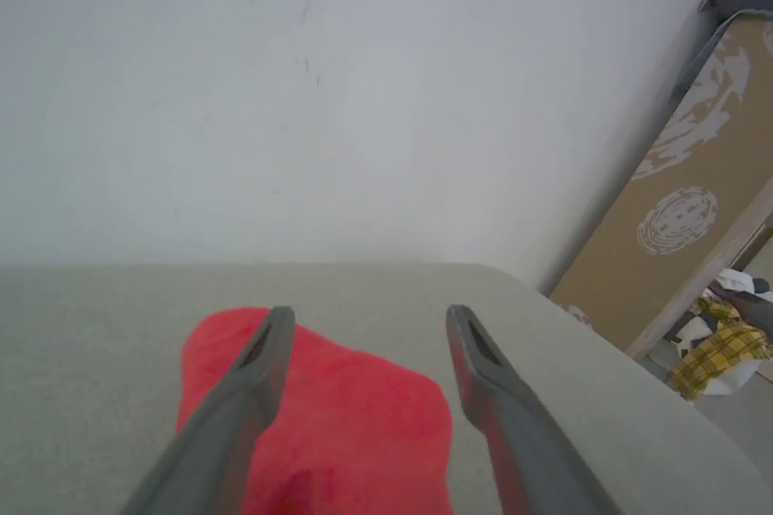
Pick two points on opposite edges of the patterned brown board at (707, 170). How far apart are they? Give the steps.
Physical size ≈ 27.0 cm
Edges: (657, 138), (771, 211)
Apparent size = √((771 - 657)² + (211 - 138)²) = 135 px
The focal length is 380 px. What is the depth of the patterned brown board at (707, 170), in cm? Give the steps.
Distance = focal length × physical size / apparent size = 380 × 27.0 / 135 = 76.0 cm
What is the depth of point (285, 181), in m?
0.533
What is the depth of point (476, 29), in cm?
53.4
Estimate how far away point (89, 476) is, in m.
0.171
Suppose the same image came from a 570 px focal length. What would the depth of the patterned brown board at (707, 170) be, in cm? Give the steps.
Distance = focal length × physical size / apparent size = 570 × 27.0 / 135 = 114.0 cm
